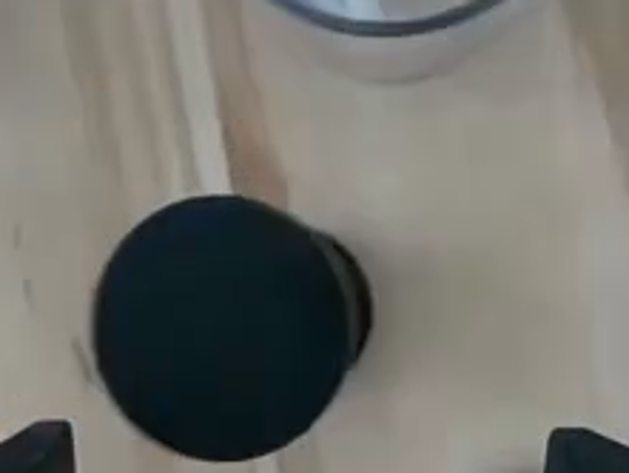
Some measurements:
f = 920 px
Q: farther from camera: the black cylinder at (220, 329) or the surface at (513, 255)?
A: The more distant is the surface at (513, 255).
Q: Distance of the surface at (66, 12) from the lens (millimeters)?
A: The surface at (66, 12) sits about 262 millimeters away.
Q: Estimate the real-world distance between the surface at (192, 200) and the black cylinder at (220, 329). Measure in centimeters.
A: Somewhere around 2.2 centimeters.
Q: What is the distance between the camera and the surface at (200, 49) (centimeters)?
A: About 25.9 centimeters.
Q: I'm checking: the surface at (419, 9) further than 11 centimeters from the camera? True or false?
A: true
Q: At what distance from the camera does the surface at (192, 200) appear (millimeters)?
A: The surface at (192, 200) sits about 158 millimeters away.
